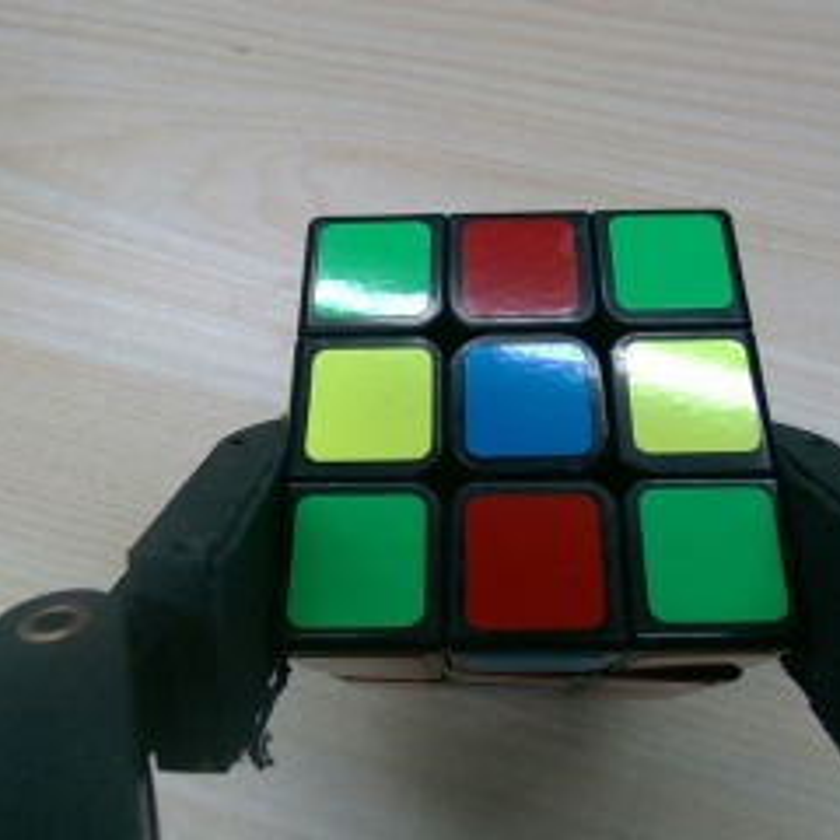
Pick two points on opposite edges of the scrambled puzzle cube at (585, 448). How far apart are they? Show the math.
Real span ~ 5.3 cm
Edges: (295, 448), (768, 448)
Apparent span = 768 - 295 = 473 px
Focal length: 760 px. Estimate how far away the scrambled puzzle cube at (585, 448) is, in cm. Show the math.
Distance = focal length * real span / apparent span = 760 * 5.3 / 473 = 8.5 cm
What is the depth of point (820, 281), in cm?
18.8
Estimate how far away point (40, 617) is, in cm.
6.5
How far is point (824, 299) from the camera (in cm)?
18.6
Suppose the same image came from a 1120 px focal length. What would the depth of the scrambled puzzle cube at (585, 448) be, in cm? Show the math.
Distance = focal length * real span / apparent span = 1120 * 5.3 / 473 = 12.5 cm
